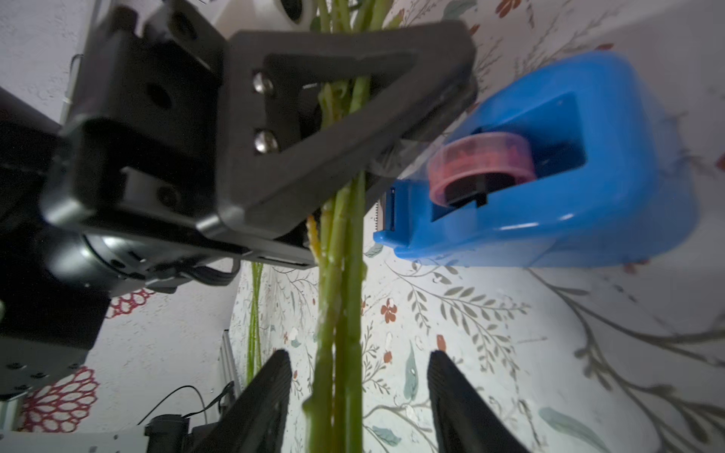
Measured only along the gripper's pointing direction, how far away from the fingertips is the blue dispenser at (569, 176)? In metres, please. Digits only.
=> 0.007
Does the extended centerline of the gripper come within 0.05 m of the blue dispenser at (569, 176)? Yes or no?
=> No.
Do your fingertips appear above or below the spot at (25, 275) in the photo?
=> Below.
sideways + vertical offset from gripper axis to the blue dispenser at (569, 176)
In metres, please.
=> right 0.058; up 0.067
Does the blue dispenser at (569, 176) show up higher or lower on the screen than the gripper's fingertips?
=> Higher.
